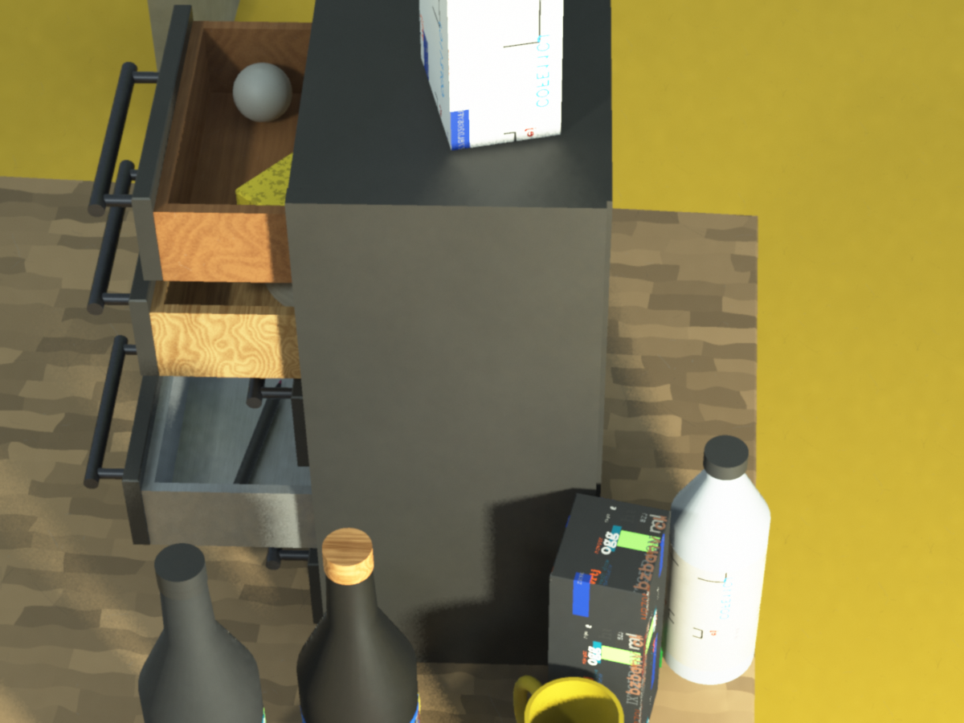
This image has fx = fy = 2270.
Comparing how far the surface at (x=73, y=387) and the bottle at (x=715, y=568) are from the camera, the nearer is the bottle at (x=715, y=568).
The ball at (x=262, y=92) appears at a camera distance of one hundred fifty-one centimetres.
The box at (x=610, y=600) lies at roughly one hundred forty-seven centimetres from the camera.
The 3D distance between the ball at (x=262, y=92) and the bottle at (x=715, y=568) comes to forty-five centimetres.
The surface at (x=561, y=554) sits one hundred forty-eight centimetres from the camera.
